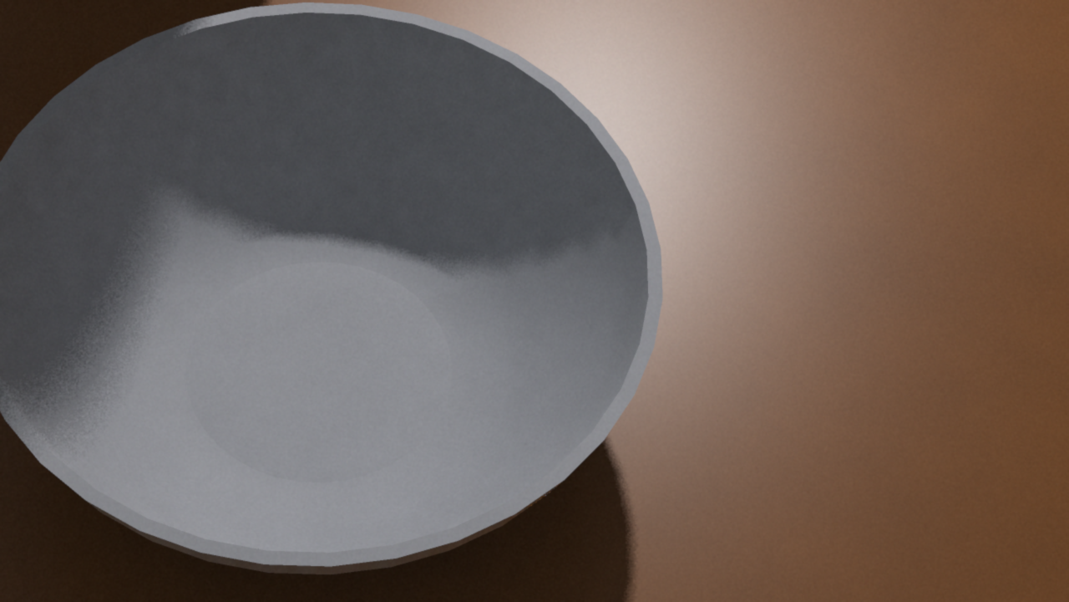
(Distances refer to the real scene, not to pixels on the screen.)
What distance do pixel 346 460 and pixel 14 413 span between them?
0.077 metres

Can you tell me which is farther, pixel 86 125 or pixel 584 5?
pixel 584 5

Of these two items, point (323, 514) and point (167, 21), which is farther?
point (167, 21)

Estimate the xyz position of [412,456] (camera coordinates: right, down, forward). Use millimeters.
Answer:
(-26, 34, 521)

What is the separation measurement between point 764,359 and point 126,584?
0.494 feet

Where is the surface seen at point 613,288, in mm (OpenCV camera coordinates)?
(17, -3, 518)

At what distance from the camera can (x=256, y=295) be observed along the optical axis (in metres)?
0.543

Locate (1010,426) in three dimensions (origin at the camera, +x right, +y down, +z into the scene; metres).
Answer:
(0.106, 0.028, 0.540)

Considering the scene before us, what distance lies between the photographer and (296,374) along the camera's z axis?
0.531m

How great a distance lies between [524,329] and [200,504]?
0.269 ft

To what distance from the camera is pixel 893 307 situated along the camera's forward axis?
0.557m

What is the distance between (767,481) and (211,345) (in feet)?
0.413

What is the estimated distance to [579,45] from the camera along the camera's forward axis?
597 mm

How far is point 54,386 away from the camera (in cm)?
50.5

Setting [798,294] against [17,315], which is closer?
[17,315]

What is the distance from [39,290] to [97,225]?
0.024 metres

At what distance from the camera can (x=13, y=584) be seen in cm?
50.2

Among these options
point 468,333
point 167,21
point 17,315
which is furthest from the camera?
point 167,21

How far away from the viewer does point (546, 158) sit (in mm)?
537

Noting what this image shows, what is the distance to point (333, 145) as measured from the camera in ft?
1.814

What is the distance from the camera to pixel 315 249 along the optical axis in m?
0.551

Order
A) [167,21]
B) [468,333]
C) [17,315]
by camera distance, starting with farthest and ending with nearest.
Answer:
[167,21]
[468,333]
[17,315]

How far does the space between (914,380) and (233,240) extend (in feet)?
0.516
